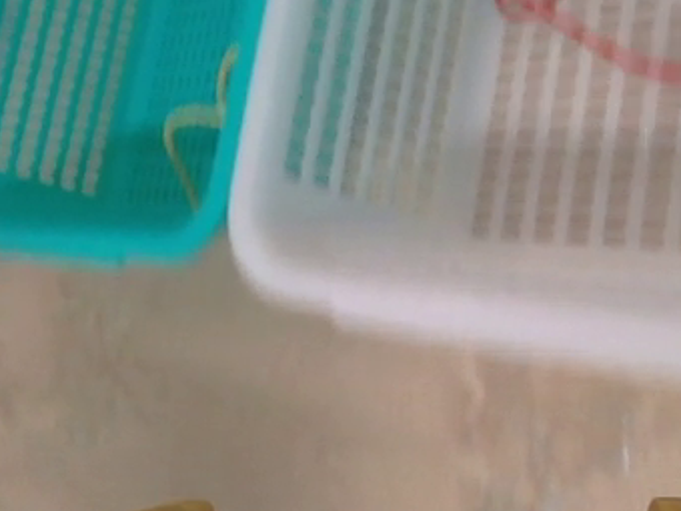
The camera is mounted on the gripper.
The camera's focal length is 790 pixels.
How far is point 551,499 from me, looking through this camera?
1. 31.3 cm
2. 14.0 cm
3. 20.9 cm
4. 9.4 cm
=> 1
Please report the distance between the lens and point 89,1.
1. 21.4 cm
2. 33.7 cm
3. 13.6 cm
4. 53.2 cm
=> 4
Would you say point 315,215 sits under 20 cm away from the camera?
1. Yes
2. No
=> 2
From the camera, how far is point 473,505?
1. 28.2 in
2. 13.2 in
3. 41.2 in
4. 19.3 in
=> 2
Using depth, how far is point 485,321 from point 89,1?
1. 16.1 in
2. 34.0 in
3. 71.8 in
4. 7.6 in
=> 1
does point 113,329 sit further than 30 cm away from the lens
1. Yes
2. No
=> 1
